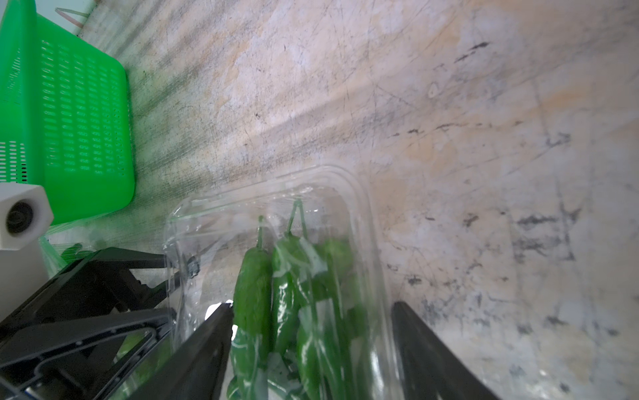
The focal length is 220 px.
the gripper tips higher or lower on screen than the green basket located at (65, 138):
lower
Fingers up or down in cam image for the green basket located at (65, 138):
up
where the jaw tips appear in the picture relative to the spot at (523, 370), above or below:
above
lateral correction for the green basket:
26.9cm to the left
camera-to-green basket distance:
24.1cm
